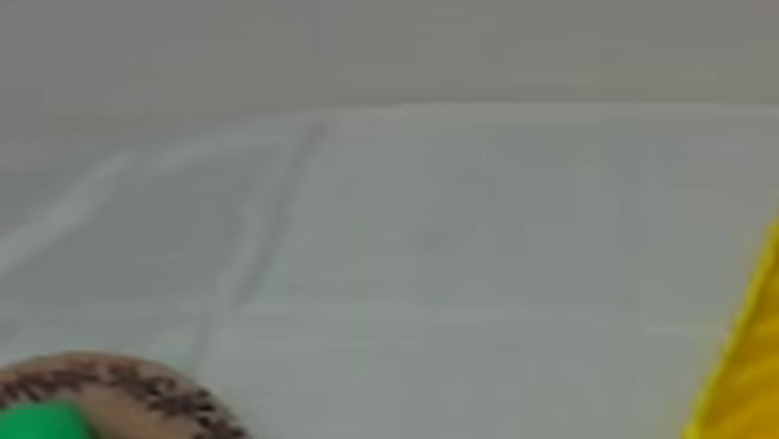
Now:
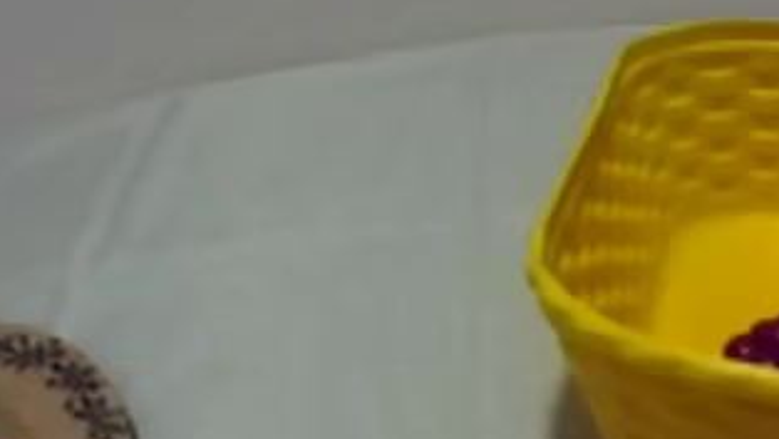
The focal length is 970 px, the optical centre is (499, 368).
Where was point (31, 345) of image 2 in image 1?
[177, 393]
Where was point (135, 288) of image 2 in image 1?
[282, 342]
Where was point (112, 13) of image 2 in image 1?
[265, 28]
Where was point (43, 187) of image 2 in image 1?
[187, 204]
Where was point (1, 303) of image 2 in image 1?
[144, 334]
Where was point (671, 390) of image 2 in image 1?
out of view
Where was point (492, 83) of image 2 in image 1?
[644, 155]
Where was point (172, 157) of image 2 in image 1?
[320, 192]
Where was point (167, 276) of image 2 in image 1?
[314, 333]
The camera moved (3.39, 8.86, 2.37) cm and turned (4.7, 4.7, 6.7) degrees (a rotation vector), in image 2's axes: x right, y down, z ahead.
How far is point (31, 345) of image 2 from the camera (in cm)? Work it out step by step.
In image 1: (177, 393)
Lens distortion: too large to triangulate
Estimated depth ≈ 46.0 cm
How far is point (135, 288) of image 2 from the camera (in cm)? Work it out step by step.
In image 1: (282, 342)
Lens distortion: too large to triangulate
Estimated depth ≈ 49.7 cm
